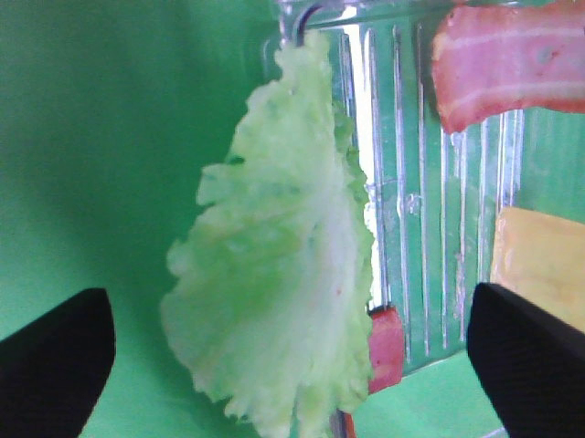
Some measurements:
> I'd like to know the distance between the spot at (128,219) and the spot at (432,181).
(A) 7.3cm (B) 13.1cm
(B)
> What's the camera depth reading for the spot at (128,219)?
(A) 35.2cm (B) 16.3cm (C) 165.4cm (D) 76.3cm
(B)
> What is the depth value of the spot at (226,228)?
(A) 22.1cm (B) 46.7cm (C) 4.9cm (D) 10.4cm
(D)
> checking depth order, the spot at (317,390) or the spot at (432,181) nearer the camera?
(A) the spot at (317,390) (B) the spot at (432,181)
(A)
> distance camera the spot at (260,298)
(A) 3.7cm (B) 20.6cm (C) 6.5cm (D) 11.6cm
(D)
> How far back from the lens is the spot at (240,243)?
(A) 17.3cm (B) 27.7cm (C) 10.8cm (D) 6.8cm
(C)
